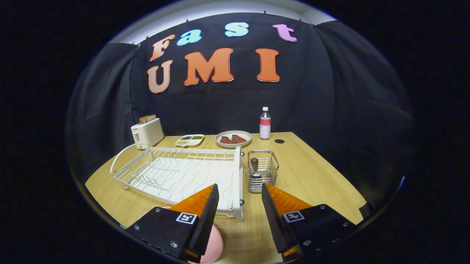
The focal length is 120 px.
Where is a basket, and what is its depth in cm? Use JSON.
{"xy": [262, 170], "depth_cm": 23.9}
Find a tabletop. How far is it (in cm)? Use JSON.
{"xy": [315, 172], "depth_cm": 31.5}
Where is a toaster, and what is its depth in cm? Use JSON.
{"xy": [147, 134], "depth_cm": 50.0}
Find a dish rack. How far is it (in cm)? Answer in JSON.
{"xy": [176, 172], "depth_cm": 34.7}
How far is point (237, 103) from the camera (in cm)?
71.2
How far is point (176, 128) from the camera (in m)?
0.796
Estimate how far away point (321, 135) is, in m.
0.723
